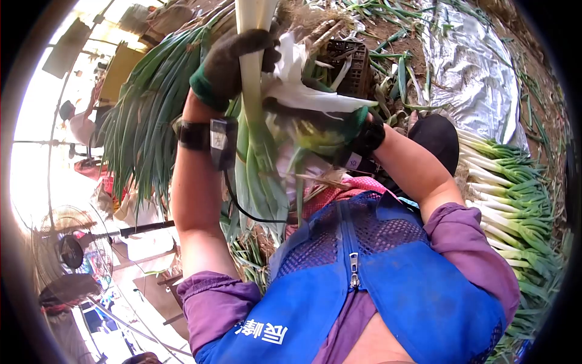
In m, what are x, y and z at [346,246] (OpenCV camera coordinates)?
(0.063, 0.073, 0.214)

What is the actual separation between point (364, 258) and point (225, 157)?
210 millimetres

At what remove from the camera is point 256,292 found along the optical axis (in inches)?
8.61

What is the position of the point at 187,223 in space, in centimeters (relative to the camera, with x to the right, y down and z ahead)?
(-16.1, 5.6, 24.5)

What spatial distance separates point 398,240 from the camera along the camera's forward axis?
205mm

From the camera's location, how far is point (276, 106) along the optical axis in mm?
246

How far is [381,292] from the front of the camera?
14.9 cm

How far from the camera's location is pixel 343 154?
27.8 centimetres

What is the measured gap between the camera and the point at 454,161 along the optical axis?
0.339 m

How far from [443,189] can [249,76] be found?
0.329m

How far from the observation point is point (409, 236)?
20.8cm

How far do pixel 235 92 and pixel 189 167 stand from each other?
12.0 centimetres

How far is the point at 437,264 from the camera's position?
0.145 metres

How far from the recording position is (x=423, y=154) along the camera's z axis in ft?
0.785

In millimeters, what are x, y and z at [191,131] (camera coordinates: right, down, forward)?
(-134, -72, 207)

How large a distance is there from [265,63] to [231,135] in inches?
4.47
